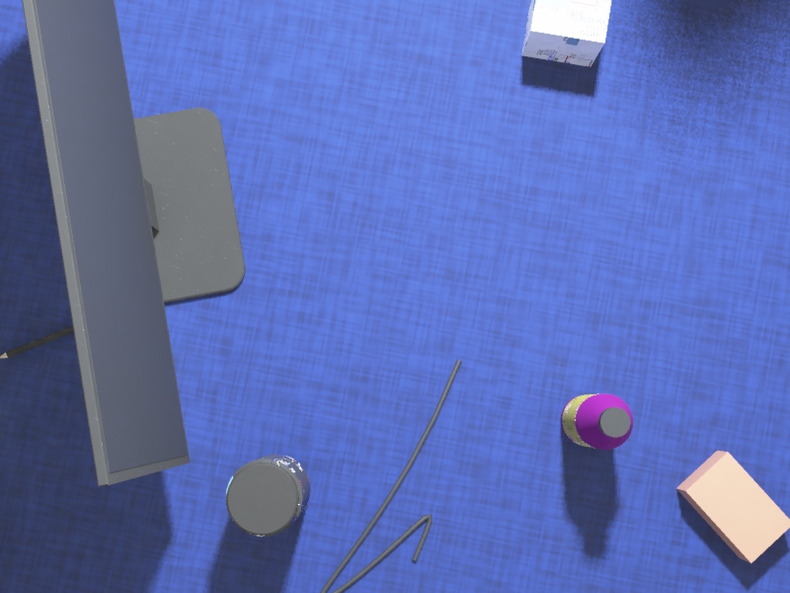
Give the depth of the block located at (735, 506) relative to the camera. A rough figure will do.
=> 1.3 metres
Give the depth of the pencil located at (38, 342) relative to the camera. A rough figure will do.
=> 1.4 metres
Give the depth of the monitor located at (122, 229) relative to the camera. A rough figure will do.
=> 1.1 metres
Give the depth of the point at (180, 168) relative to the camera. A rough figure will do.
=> 1.4 metres
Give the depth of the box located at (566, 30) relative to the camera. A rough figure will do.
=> 1.3 metres
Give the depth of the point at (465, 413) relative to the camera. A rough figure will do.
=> 1.4 metres
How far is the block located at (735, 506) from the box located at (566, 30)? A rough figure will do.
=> 0.6 metres
